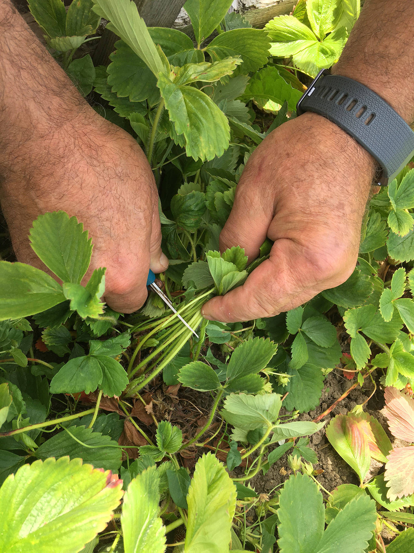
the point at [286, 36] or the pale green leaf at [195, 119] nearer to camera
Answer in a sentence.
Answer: Of the pale green leaf at [195, 119] and the point at [286, 36], the one nearer the lens is the pale green leaf at [195, 119].
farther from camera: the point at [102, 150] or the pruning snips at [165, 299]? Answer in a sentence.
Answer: Between the point at [102, 150] and the pruning snips at [165, 299], the object deeper in the scene is the pruning snips at [165, 299].
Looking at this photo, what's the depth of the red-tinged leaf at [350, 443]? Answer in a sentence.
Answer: Relative to the camera, the red-tinged leaf at [350, 443] sits at a depth of 33.5 cm.
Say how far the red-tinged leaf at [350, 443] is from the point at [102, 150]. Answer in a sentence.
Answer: The point at [102, 150] lies at a distance from the red-tinged leaf at [350, 443] of about 24.5 cm.
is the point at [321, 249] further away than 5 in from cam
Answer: yes
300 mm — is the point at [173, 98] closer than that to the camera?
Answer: yes
